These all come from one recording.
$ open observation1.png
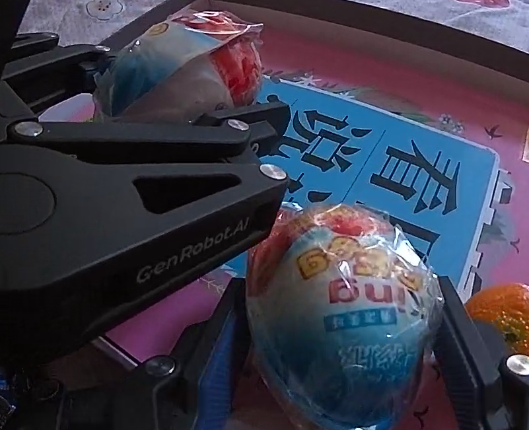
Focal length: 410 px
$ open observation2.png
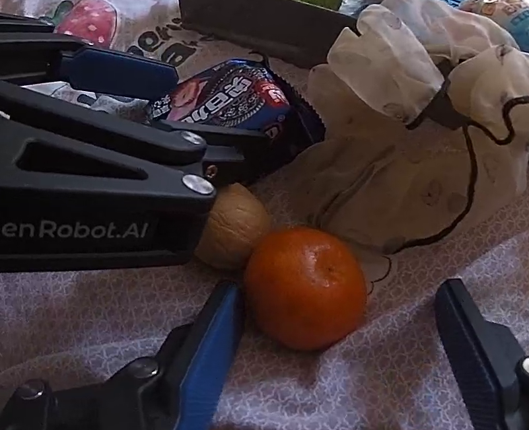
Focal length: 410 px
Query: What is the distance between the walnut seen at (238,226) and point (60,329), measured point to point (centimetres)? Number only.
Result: 7.4
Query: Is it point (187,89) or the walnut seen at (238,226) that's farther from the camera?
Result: point (187,89)
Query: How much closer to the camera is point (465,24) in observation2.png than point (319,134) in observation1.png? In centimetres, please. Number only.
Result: 7.0
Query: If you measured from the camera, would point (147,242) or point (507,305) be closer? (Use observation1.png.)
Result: point (147,242)
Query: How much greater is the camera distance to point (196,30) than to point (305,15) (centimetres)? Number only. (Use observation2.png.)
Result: 6.0
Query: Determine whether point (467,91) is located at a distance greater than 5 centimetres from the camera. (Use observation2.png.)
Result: yep
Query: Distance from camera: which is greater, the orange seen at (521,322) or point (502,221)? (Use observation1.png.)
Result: point (502,221)
